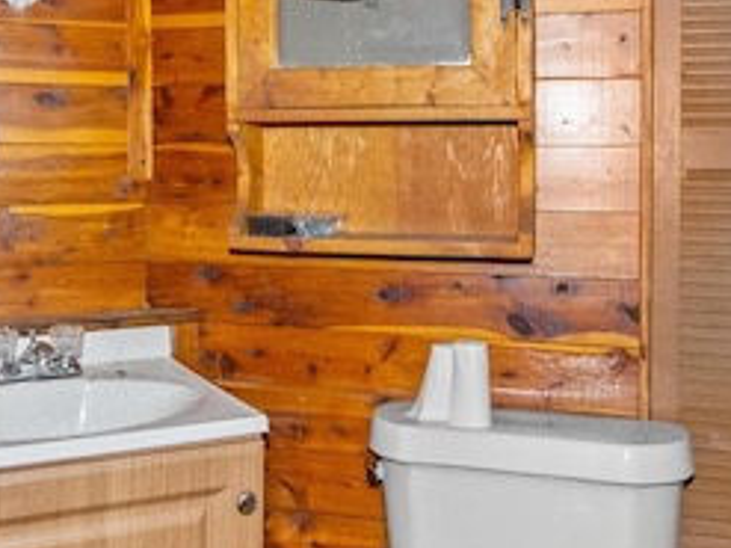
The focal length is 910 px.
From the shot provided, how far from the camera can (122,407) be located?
1.44m

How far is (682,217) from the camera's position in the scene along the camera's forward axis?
1.45m

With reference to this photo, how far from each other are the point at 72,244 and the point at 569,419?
0.86m

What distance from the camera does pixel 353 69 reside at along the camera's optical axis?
56.7 inches

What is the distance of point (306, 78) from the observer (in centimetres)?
144

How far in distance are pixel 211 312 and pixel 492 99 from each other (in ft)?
1.95

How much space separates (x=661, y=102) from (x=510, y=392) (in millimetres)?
496

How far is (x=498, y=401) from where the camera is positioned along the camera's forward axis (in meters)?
1.50

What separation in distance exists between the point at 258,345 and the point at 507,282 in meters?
0.43

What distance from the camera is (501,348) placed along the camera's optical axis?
1500 millimetres

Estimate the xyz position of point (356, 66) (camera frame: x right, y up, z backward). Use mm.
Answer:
(-20, 331, -1448)

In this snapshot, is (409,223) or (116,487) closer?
(116,487)

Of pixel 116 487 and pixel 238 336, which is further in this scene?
pixel 238 336

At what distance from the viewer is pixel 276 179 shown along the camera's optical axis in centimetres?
159

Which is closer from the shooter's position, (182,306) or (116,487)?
(116,487)

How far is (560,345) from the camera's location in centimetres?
149

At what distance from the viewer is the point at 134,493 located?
1.16m

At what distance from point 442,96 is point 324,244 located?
11.7 inches

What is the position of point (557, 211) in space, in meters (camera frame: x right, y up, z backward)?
(0.29, 0.10, -1.47)

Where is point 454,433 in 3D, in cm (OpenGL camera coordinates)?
(12, -22, -135)

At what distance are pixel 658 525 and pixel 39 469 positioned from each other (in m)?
0.82
